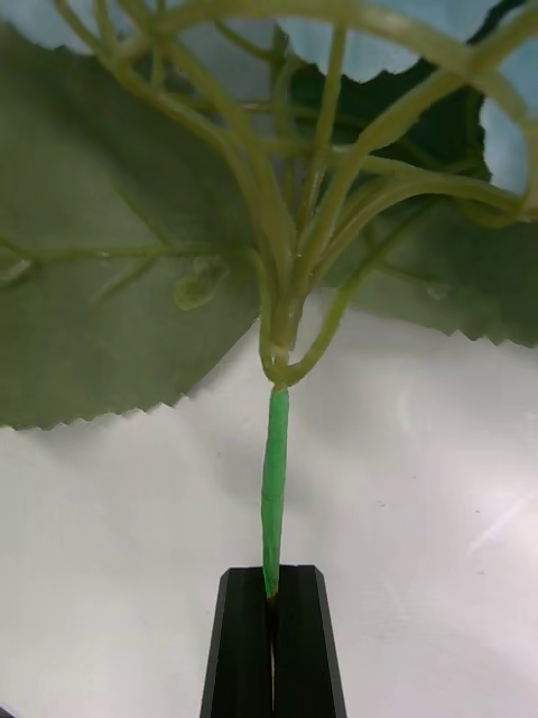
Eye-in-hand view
Input: In terms of distance from the camera, by what margin does the spot at pixel column 62, row 537 exceed the spot at pixel column 221, row 410 (cm)?
Output: 2.3
Input: From the spot at pixel column 36, row 320, how far is the spot at pixel column 62, row 537 (cm)?
Output: 6.9
Input: What's the distance from my viewpoint to the spot at pixel column 36, row 320 (cm)?
Output: 10.9
